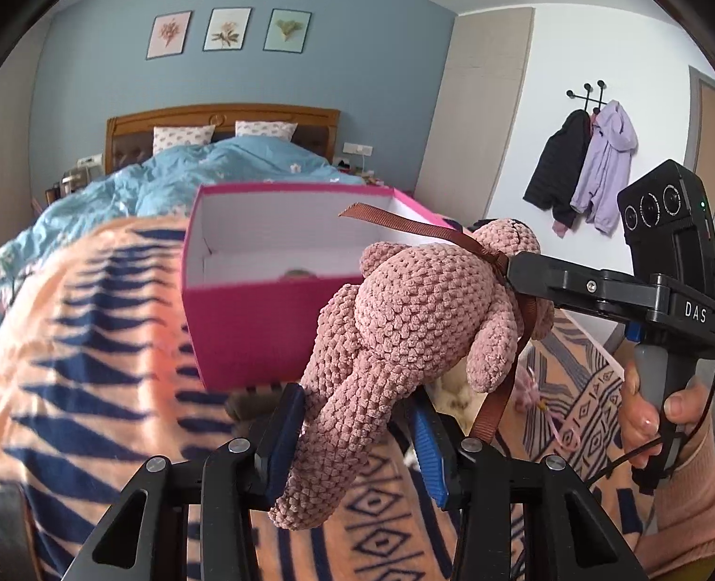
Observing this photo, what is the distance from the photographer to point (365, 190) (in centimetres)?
42.1

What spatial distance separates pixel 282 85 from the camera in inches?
65.70

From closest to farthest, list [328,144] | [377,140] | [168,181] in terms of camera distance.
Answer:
[168,181], [328,144], [377,140]

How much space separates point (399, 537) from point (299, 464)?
0.129 meters

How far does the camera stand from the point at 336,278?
19.5 cm

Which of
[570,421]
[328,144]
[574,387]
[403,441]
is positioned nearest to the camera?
[403,441]

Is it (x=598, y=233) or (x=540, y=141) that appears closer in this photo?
(x=598, y=233)

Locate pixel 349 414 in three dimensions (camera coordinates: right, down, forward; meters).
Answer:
(-0.002, 0.041, 0.089)

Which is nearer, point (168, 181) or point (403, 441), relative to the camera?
point (403, 441)

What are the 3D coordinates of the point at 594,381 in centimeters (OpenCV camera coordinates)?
(35.5, 12.5, 31.0)

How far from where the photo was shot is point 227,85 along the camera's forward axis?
1.523 m

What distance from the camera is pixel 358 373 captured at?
0.097m

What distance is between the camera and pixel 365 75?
71.01 inches

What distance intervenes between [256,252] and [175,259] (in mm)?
123

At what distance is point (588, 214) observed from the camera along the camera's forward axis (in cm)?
112.8

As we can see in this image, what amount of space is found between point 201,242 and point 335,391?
12.54 inches

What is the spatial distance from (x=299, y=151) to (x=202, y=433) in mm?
1798

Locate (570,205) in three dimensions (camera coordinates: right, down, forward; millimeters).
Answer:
(1075, -460, 1142)

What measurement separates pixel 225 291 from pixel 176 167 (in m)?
1.572

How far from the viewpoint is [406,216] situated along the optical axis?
415mm

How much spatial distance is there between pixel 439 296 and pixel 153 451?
21.3 centimetres

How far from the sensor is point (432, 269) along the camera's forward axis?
0.096m

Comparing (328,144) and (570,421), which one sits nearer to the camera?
(570,421)
